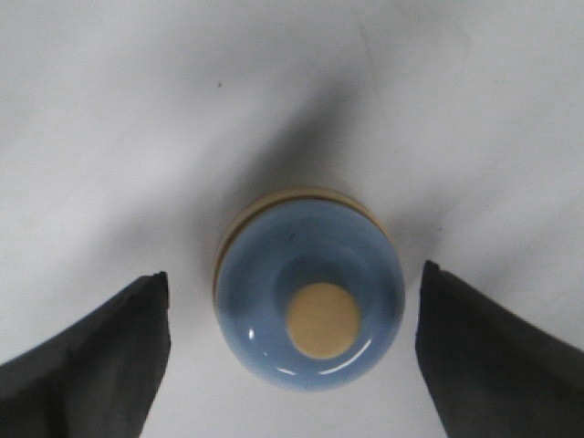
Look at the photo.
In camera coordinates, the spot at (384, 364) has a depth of 165 millimeters.
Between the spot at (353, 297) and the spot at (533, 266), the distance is 84 millimeters.
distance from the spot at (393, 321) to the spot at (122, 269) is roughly 91 millimeters
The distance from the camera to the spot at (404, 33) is 149 millimeters.
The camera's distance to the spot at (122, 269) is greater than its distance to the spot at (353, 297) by 34 millimeters.
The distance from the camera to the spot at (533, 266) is 164 millimeters.
